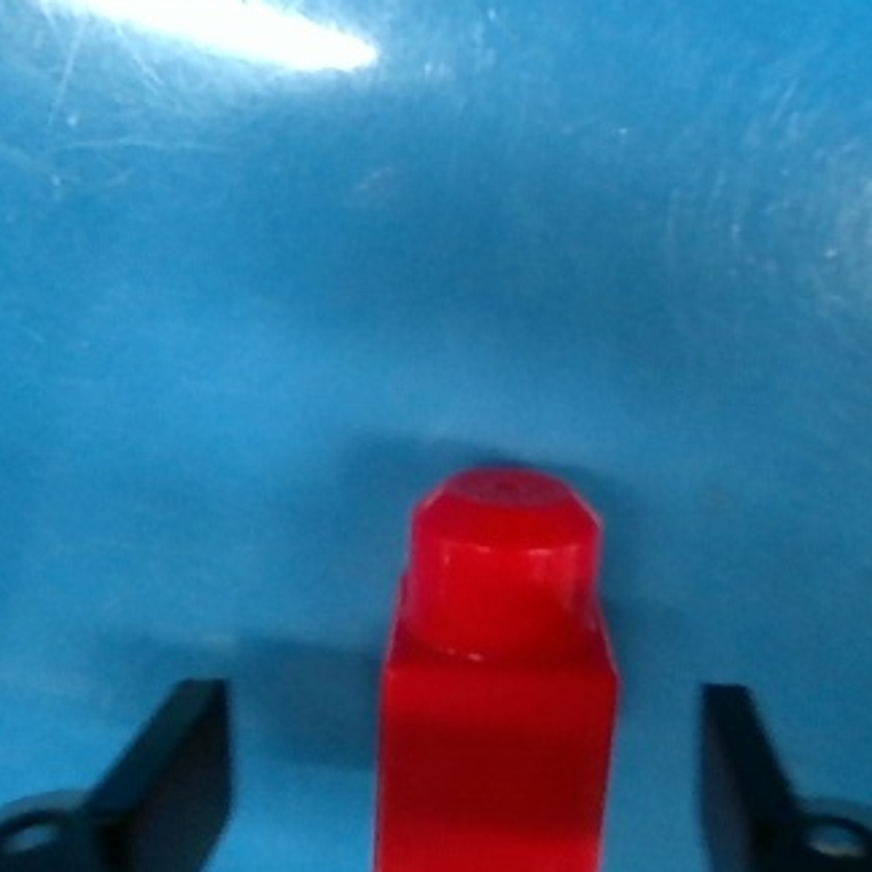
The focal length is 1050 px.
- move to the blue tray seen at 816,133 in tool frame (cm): right 5.2 / up 9.8 / back 0.4
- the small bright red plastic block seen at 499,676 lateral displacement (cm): right 0.7
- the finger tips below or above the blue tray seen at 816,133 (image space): below
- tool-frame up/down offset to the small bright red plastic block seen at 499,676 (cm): up 2.5
